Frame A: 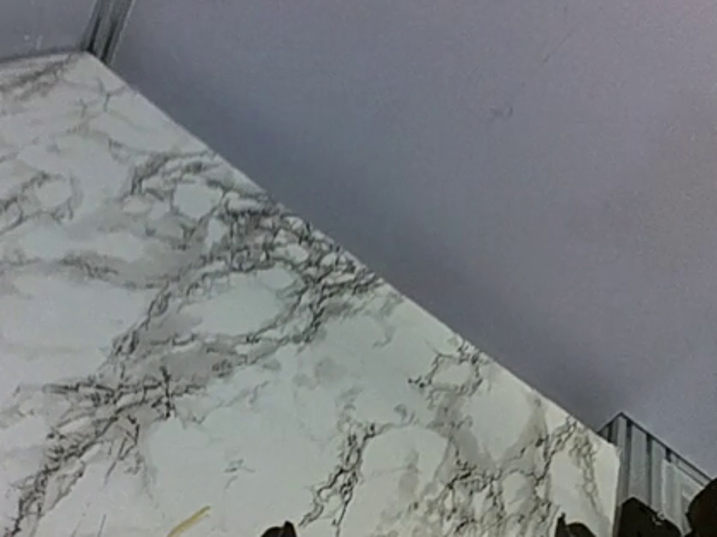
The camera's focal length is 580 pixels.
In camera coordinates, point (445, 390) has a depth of 0.44m.
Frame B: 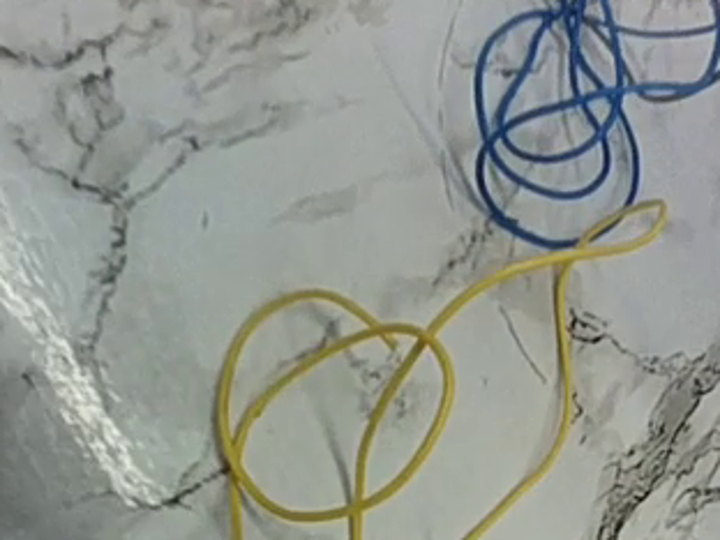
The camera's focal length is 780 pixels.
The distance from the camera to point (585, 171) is 0.20m.
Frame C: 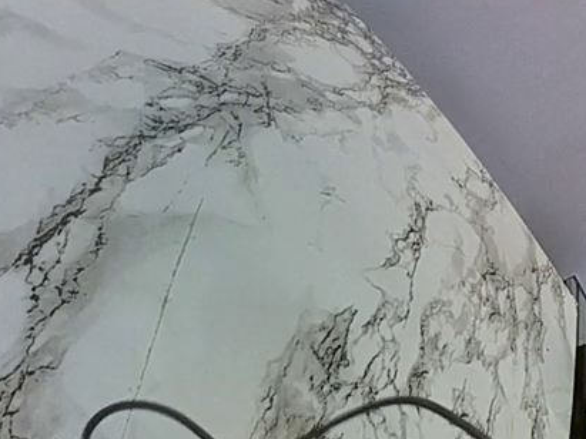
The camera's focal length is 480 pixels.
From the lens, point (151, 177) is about 0.19m away.
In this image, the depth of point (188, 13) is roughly 0.27m.
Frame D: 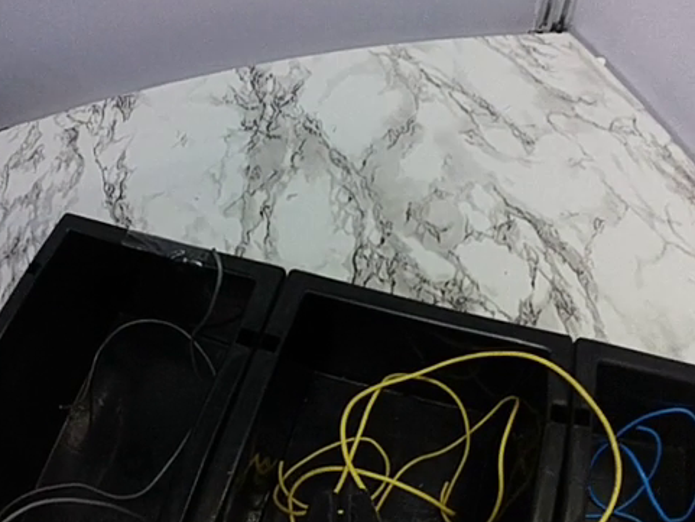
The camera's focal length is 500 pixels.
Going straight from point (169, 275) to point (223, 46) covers 0.34m.
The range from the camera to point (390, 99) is 0.40m.
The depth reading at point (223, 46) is 0.46m.
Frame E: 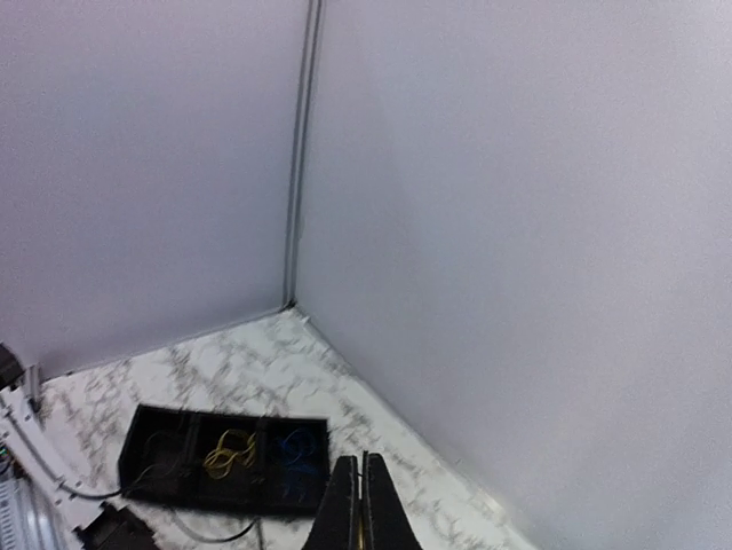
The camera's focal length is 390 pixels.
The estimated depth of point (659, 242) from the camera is 0.38m.
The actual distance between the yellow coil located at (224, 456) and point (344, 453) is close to 0.23m.
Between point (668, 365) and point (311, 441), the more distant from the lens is point (311, 441).
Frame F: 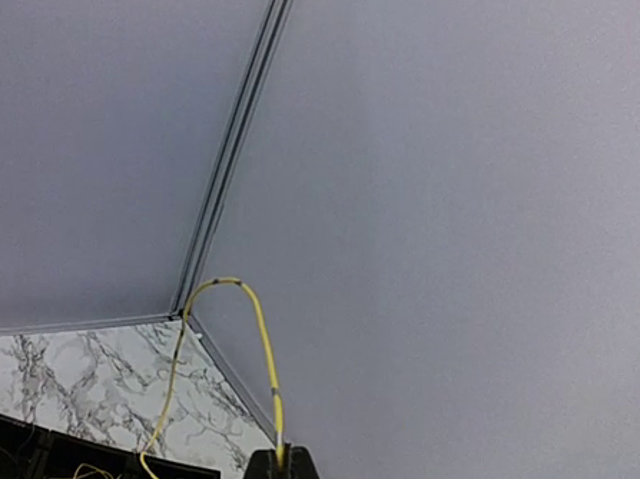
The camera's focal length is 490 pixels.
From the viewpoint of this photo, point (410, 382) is 0.66m away.
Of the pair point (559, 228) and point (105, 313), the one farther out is point (105, 313).
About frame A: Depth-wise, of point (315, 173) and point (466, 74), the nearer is point (466, 74).
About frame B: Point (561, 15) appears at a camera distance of 0.20m.
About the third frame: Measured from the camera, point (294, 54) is 0.32m away.
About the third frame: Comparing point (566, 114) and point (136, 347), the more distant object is point (566, 114).
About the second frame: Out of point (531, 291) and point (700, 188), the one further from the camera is point (700, 188).
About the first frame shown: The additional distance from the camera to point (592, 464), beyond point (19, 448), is 0.20m.
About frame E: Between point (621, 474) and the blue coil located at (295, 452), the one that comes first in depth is point (621, 474).
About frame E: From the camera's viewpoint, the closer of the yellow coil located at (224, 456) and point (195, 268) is the yellow coil located at (224, 456).
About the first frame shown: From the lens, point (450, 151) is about 0.51m away.
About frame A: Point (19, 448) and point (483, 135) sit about 0.43m from each other.
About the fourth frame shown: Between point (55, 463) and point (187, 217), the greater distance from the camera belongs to point (187, 217).
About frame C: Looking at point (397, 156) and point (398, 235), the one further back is point (397, 156).
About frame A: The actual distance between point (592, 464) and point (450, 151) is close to 0.31m.
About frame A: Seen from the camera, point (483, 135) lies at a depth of 0.49m.
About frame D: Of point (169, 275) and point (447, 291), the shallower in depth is point (169, 275).
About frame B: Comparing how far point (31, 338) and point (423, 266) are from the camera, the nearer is point (31, 338).
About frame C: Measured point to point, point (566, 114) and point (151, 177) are 0.44m apart.
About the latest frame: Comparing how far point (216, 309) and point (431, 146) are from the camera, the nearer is point (431, 146).
